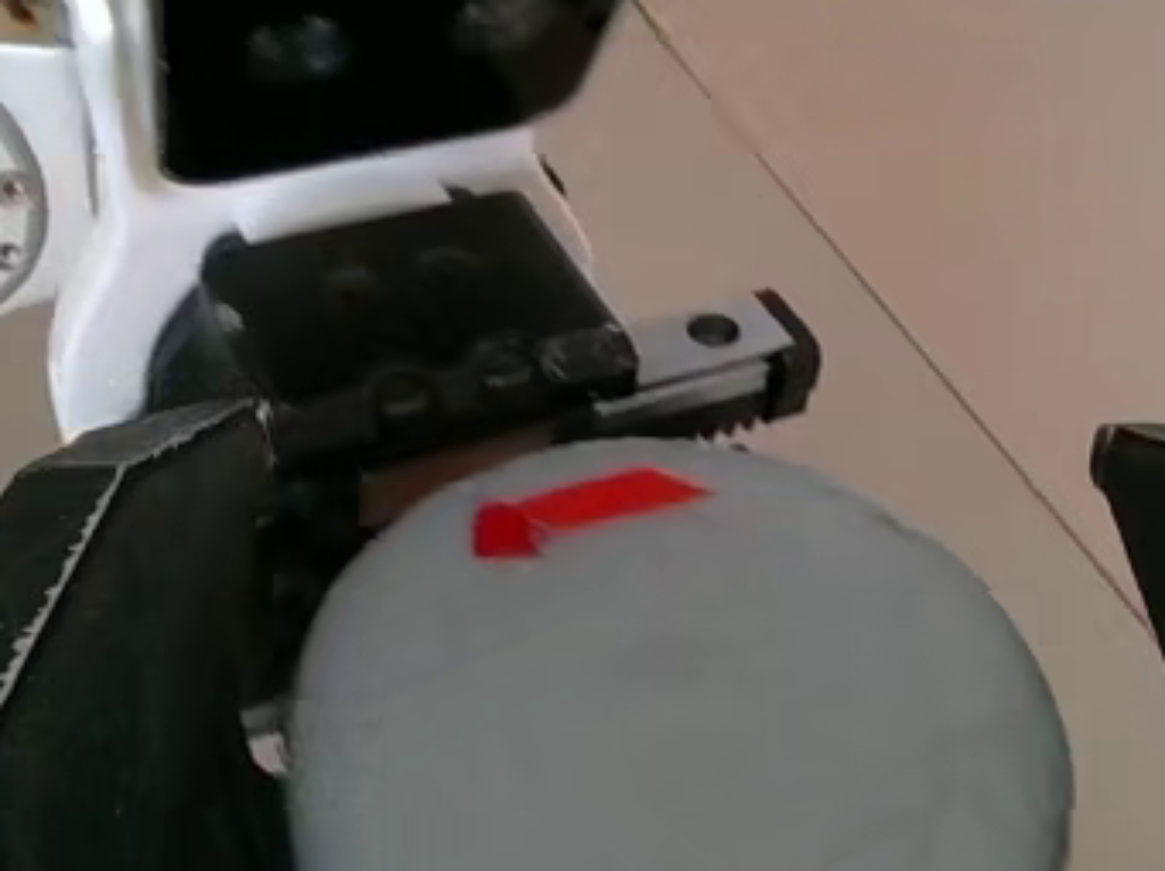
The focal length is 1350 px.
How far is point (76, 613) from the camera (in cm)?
6.7
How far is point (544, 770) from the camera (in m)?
0.08
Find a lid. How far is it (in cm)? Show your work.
Location: (684, 770)
Opposite edges: (304, 645), (1065, 868)
Size in pixels = sqrt((1065 - 304)^2 + (868 - 645)^2) = 793 px
True size: about 5.0 cm
Depth = focal length * true size / size in pixels = 1350 * 5.0 / 793 = 8.5 cm
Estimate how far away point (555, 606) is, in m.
0.09
